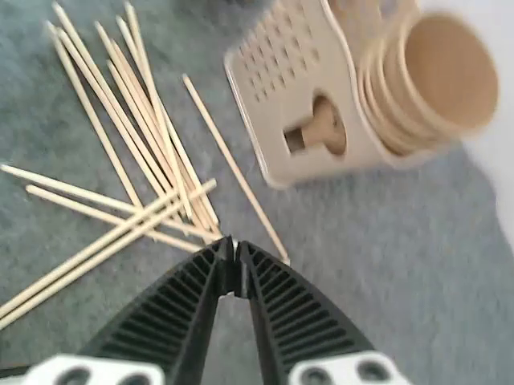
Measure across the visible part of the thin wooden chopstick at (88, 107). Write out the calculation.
Physical size ≈ 16.2 cm
Edge pixels: (47, 23), (137, 205)
Size in pixels = √((137 − 47)² + (205 − 23)²) = 203 px
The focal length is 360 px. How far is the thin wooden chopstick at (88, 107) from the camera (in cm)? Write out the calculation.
Depth = focal length × physical size / size in pixels = 360 × 16.2 / 203 = 28.7 cm
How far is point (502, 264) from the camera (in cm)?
50.3
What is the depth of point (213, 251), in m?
0.12
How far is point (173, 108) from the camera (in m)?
0.33
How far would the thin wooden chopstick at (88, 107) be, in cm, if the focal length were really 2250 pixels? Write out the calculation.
Depth = focal length × physical size / size in pixels = 2250 × 16.2 / 203 = 179.6 cm
